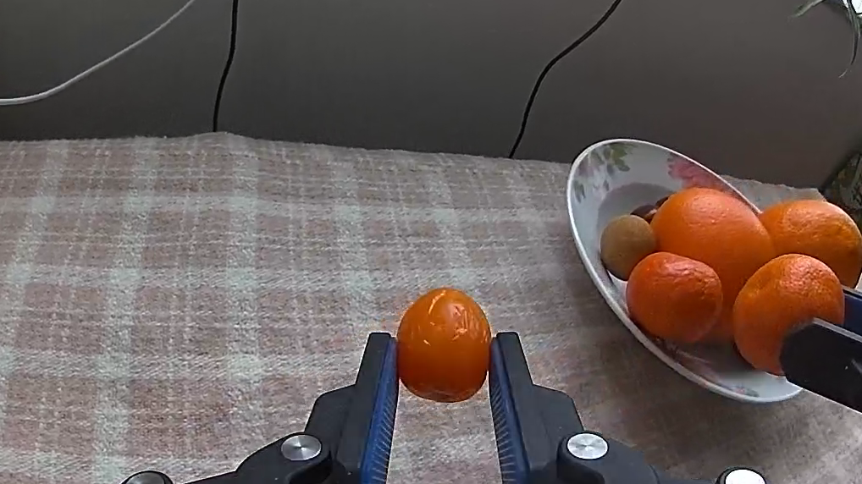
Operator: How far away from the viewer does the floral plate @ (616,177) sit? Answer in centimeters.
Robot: Looking through the camera, the floral plate @ (616,177) is about 28.8 cm away.
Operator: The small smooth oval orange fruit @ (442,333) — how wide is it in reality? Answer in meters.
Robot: The breadth of the small smooth oval orange fruit @ (442,333) is about 0.021 m.
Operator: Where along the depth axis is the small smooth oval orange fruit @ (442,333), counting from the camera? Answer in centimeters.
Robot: Relative to the camera, the small smooth oval orange fruit @ (442,333) sits at a depth of 11.6 cm.
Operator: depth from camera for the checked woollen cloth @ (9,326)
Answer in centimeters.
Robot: Measured from the camera, the checked woollen cloth @ (9,326) is 14.1 cm away.
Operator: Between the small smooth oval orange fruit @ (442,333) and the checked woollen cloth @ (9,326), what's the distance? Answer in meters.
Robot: Straight-line distance, the small smooth oval orange fruit @ (442,333) to the checked woollen cloth @ (9,326): 0.164 m.
